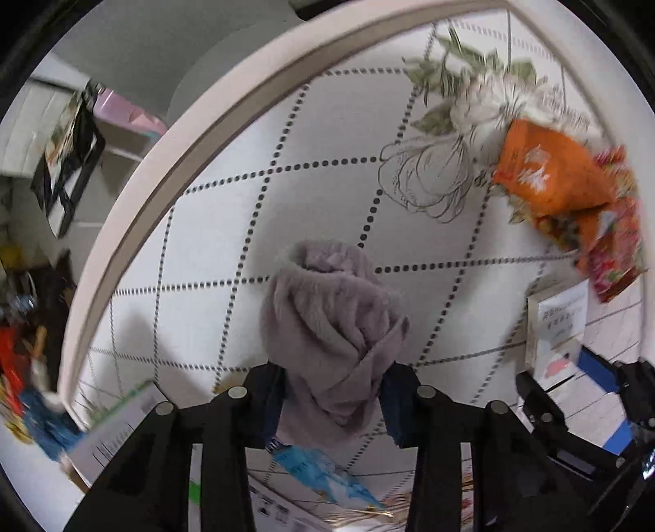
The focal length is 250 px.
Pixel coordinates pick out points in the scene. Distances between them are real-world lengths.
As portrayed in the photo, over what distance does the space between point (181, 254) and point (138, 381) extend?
0.119m

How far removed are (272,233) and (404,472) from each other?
0.582ft

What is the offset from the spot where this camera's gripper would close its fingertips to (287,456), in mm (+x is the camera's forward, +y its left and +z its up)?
(6, 28, -86)

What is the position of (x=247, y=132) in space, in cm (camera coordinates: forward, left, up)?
(9.8, 3.8, 6.8)

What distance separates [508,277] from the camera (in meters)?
0.100

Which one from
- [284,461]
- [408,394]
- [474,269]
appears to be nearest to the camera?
[408,394]

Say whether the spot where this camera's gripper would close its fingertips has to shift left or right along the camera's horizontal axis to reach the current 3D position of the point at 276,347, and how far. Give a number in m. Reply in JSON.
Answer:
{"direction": "left", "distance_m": 0.019}

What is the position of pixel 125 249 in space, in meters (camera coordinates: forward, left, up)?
(0.117, 0.127, 0.018)

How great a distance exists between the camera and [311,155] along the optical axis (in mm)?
99

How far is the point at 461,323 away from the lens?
0.107 meters

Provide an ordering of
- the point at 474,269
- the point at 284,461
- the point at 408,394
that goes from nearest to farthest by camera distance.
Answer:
1. the point at 408,394
2. the point at 474,269
3. the point at 284,461

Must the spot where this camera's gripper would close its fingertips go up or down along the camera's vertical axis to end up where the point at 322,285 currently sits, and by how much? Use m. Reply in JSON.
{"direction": "up", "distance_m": 0.032}

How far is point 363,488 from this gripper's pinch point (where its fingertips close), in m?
0.128

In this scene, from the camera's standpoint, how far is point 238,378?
12.5 centimetres

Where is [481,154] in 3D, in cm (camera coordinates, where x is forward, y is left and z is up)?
(9.0, -7.0, 5.7)

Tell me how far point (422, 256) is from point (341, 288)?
4.1cm

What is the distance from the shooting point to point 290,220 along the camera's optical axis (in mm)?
105

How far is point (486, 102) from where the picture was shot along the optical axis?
0.273 ft

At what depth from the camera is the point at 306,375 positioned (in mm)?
87

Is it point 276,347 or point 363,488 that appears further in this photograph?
point 363,488

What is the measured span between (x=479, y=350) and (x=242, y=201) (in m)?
0.137

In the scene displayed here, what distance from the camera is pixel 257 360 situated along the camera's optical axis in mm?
121

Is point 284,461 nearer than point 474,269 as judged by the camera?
No

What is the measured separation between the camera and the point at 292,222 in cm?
10.5

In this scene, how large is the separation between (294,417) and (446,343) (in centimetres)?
7.8

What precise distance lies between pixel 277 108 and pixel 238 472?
0.135 meters
